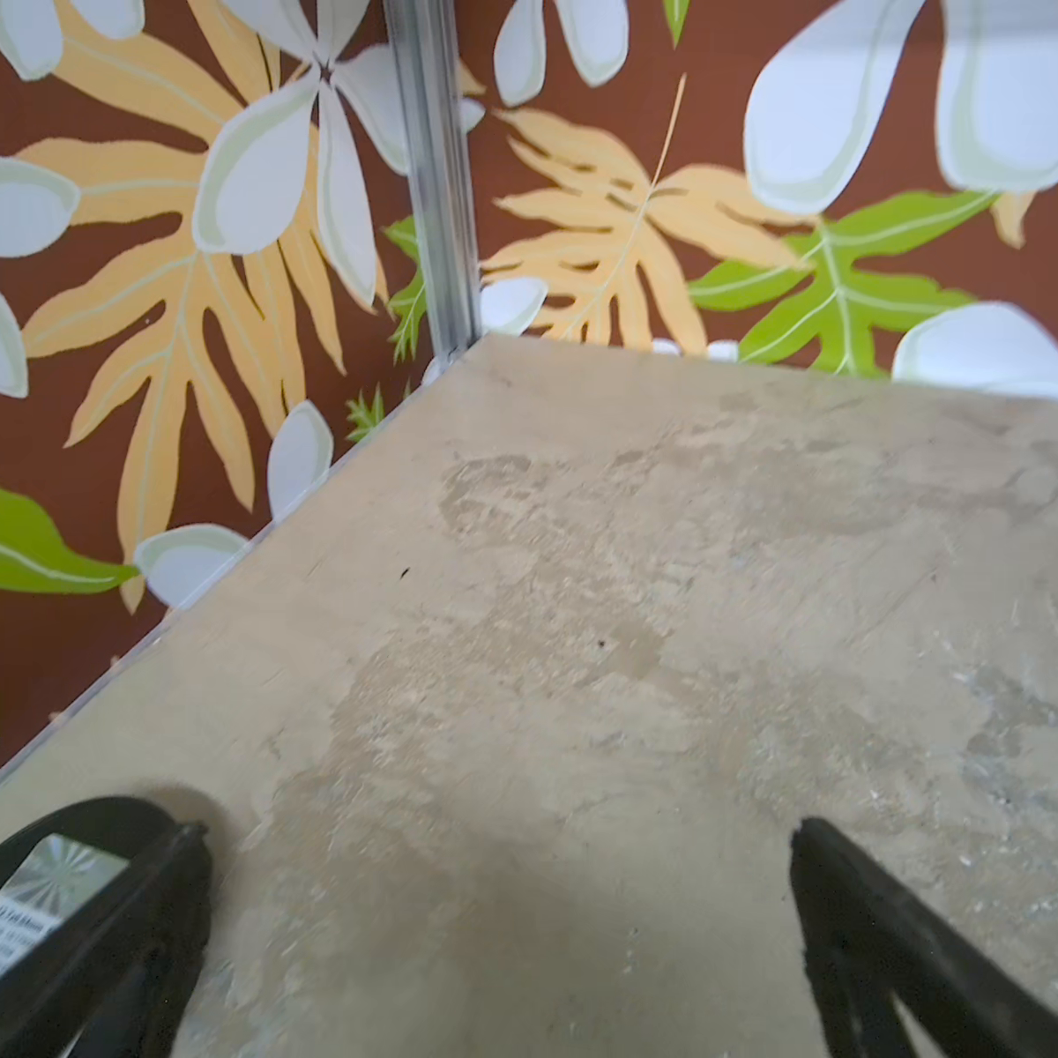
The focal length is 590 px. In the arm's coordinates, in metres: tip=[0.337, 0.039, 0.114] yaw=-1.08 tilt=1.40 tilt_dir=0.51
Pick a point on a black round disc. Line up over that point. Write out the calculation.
Black round disc: at (31, 916)
Where the gripper would land: (532, 1057)
Offset right in the image ≈ -0.146 m
Offset up in the image ≈ 0.028 m
Image right, in the arm's axes = (cos(yaw), sin(yaw)) = (cos(-1.08), sin(-1.08)) = (0.471, -0.882)
Image up, in the arm's axes = (-sin(yaw), cos(yaw)) = (0.882, 0.471)
Move = offset right × image right + offset up × image up = -0.146 × (0.471, -0.882) + 0.028 × (0.882, 0.471) = (-0.044, 0.142) m
Target = tip + move = (0.337, 0.039) + (-0.044, 0.142) = (0.293, 0.181) m
Length of the move = √((-0.044)² + 0.142²) = 0.149 m
Already lined up (within 0.02 m)? 0.149 ≥ 0.02, so no
